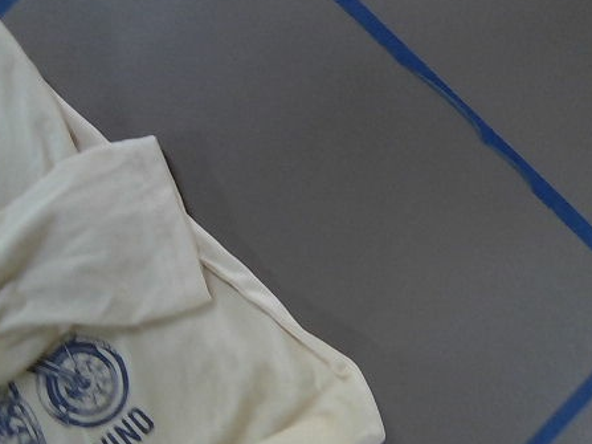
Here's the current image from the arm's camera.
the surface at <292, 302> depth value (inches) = 14
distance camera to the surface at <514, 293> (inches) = 14
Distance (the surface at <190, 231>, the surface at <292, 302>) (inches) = 3
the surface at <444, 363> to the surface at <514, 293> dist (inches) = 2
